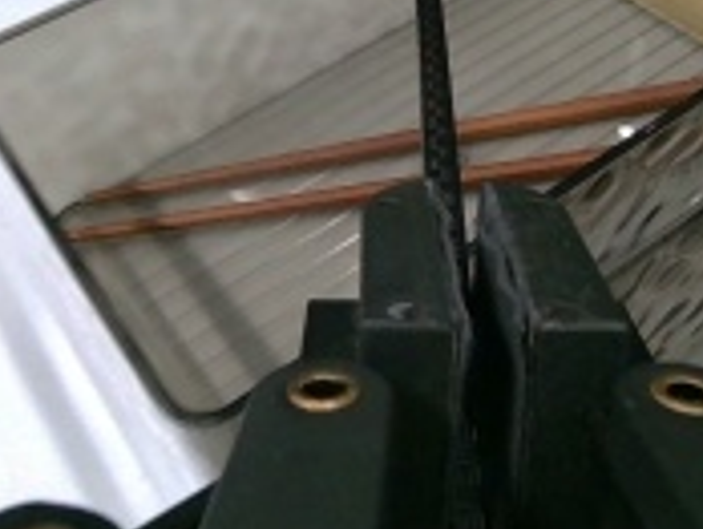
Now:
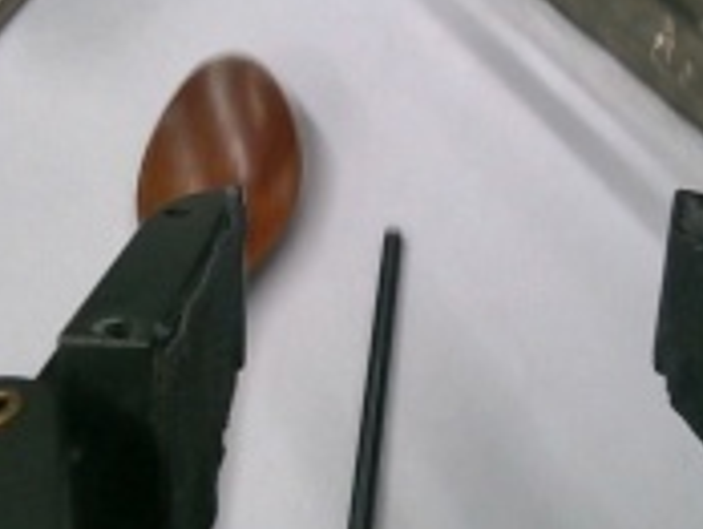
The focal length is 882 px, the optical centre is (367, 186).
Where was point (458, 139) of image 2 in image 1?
out of view
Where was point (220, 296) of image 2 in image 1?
on the gripper
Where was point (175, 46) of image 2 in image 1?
out of view
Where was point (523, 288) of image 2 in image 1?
out of view
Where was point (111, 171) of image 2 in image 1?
out of view
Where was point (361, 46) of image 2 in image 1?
out of view
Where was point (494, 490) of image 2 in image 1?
out of view
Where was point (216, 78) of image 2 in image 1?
out of view
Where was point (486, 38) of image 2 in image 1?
out of view
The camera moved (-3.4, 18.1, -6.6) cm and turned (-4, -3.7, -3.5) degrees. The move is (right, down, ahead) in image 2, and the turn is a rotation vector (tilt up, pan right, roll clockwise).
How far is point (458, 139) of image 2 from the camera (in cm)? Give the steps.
Same point in image 1: out of view, so can't triangulate
Estimated depth ≈ 23.3 cm
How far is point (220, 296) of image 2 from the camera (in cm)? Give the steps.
Same point in image 1: it moves with the camera, so can't triangulate
Estimated depth ≈ 8.7 cm
